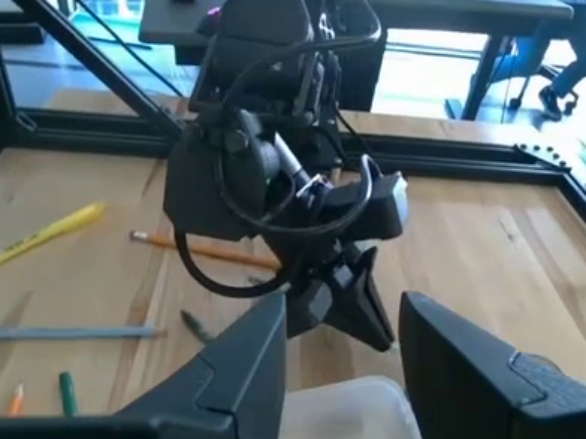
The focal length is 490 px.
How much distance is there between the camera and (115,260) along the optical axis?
46.5 cm

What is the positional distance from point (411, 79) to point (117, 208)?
2944mm

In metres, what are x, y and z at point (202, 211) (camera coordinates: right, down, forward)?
(-0.052, -0.005, 0.282)

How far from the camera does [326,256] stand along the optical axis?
343mm

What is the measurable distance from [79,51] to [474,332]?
55.9 centimetres

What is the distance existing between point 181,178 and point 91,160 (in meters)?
0.370

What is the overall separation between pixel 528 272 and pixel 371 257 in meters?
0.231

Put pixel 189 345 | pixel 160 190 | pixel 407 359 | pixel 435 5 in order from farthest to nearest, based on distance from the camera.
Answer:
pixel 435 5, pixel 160 190, pixel 189 345, pixel 407 359

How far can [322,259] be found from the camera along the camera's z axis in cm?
34.2

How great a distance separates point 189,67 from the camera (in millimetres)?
862

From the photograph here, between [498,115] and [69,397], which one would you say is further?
[498,115]

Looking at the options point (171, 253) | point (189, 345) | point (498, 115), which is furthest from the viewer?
point (498, 115)

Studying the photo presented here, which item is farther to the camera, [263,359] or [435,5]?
[435,5]

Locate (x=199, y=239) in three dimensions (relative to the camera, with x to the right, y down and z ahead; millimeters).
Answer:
(-96, 21, 501)

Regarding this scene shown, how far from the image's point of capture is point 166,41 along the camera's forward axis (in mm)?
816

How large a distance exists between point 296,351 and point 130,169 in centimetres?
32.4

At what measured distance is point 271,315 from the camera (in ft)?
0.298

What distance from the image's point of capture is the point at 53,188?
54.6 centimetres

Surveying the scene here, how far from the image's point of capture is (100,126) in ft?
2.085

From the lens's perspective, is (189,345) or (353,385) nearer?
(353,385)

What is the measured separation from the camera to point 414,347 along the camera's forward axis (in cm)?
9.0

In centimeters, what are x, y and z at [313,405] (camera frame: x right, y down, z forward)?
(1.5, 13.8, 35.7)

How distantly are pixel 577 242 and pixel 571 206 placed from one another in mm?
77
